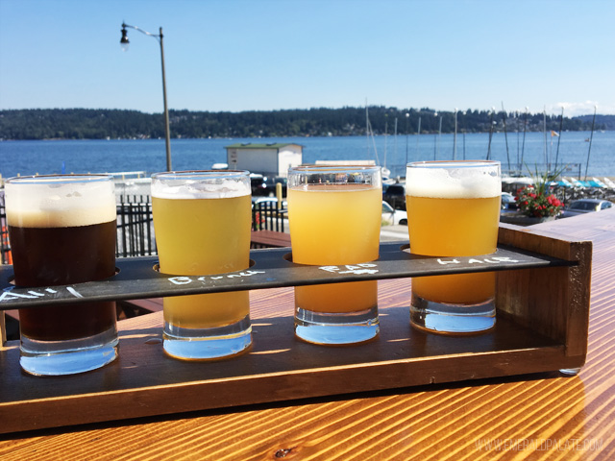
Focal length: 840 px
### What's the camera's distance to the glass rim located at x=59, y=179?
42.9 cm

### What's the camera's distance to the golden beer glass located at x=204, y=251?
43.7 cm

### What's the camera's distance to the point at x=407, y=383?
43.7 cm

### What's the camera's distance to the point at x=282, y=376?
42.2 cm

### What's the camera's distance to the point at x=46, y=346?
42.6 cm

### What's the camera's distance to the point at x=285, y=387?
42.3 cm

